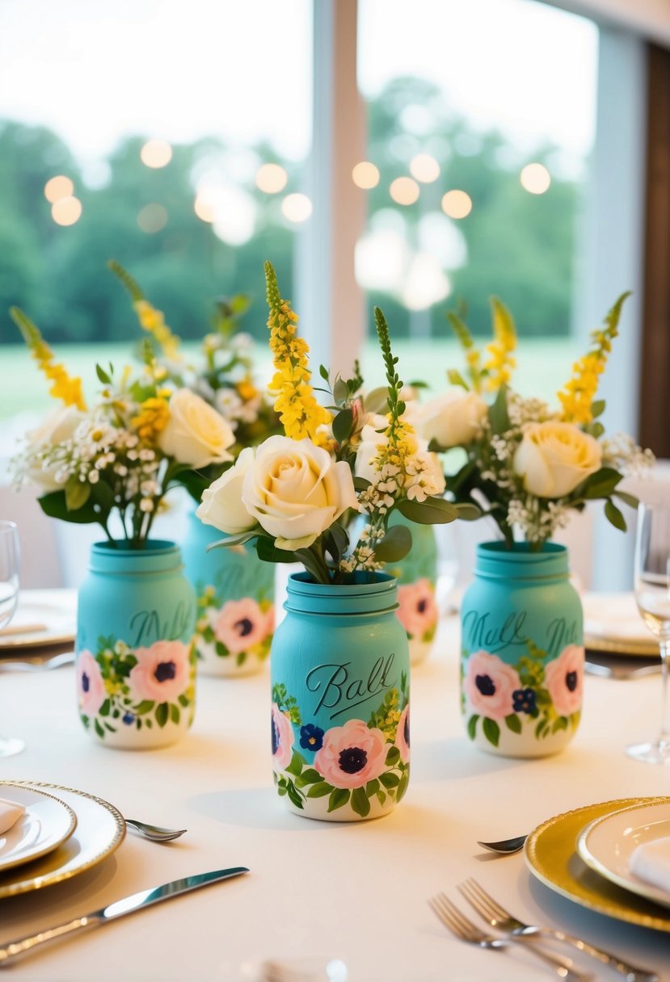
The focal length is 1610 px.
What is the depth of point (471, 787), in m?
1.24
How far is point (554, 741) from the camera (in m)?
1.31
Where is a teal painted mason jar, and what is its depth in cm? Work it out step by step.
Position in the image: (341, 700)
Edges: (341, 586), (341, 820)
Size in pixels = 820 - 586 = 234 px
Physical size ≈ 16.8 cm
Distance = focal length · physical size / size in pixels = 1610 · 16.8 / 234 = 115.6 cm
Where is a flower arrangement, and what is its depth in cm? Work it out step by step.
Position in the image: (329, 468)
Edges: (270, 265), (338, 581)
Size in pixels = √((338 - 270)² + (581 - 265)²) = 323 px
Physical size ≈ 22.8 cm
Distance = focal length · physical size / size in pixels = 1610 · 22.8 / 323 = 113.6 cm
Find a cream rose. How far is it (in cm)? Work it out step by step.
Position in the image: (297, 490)
Edges: (254, 459), (335, 518)
Size in pixels = √((335 - 254)² + (518 - 459)²) = 100 px
Physical size ≈ 6.9 cm
Distance = focal length · physical size / size in pixels = 1610 · 6.9 / 100 = 111.1 cm
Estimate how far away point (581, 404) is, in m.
1.38
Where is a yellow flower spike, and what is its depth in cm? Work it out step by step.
Position in the image: (291, 371)
Edges: (267, 262), (317, 443)
Size in pixels = √((317 - 267)² + (443 - 262)²) = 188 px
Physical size ≈ 13.2 cm
Distance = focal length · physical size / size in pixels = 1610 · 13.2 / 188 = 113.0 cm
